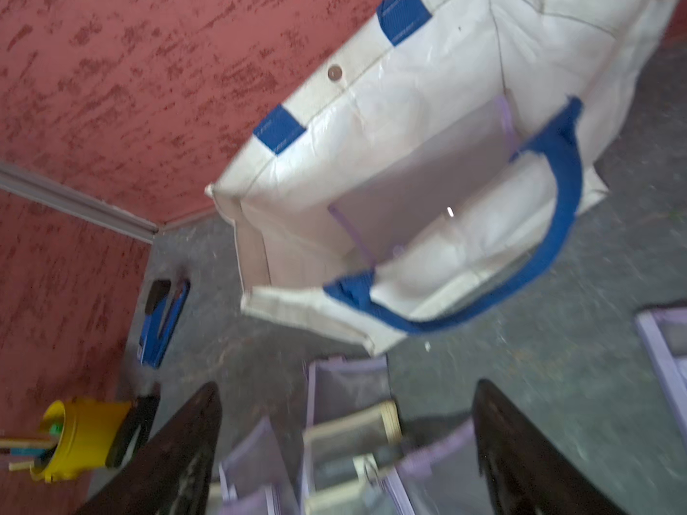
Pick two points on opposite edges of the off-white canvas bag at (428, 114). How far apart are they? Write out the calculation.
True size ≈ 24.2 cm
Edge pixels: (352, 37), (561, 249)
Size in the image = sqrt((561 - 352)^2 + (249 - 37)^2) = 298 px
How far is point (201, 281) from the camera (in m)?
0.648
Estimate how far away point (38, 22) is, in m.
0.370
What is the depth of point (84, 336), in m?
0.693
